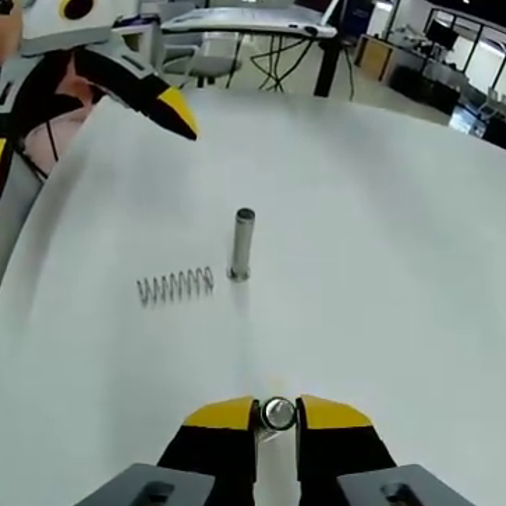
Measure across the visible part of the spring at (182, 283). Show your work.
Physical size ≈ 5.4 cm
Edges: (138, 293), (212, 278)
Size in the image = √((212 − 138)² + (293 − 278)²) = 76 px
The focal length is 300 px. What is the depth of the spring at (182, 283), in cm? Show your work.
Distance = focal length × physical size / size in the image = 300 × 5.4 / 76 = 21.3 cm
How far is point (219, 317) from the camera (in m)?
0.191
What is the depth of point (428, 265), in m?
0.255
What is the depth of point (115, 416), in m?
0.138
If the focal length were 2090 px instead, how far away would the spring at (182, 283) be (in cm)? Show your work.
Distance = focal length × physical size / size in the image = 2090 × 5.4 / 76 = 148.5 cm
